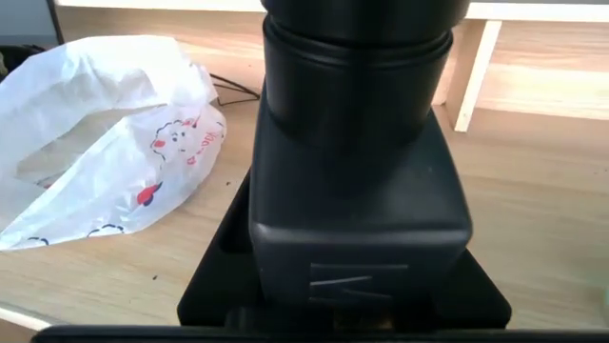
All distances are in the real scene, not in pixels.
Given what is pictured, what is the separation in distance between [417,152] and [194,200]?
319mm

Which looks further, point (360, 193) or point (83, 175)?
point (83, 175)

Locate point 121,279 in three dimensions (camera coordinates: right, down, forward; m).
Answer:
(-0.154, 0.092, 0.266)

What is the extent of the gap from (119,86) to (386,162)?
0.512 m

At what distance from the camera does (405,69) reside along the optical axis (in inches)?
2.03

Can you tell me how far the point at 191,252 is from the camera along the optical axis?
28.8 cm

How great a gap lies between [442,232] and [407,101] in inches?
0.95

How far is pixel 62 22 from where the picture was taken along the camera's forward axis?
0.637 m

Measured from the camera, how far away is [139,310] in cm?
24.5

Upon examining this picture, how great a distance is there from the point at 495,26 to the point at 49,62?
1.908ft

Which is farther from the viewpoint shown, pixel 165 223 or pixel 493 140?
pixel 493 140

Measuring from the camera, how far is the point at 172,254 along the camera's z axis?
0.940 ft

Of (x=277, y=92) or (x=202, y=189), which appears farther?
(x=202, y=189)

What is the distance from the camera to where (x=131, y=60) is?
433 millimetres

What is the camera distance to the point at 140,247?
11.58 inches

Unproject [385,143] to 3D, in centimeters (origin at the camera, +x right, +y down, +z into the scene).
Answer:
(1.7, -0.6, 6.2)

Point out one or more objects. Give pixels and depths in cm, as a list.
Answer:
- bottle (357, 191): 5.8 cm
- shopping bag (105, 143): 27.8 cm

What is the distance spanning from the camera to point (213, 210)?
33.5 centimetres
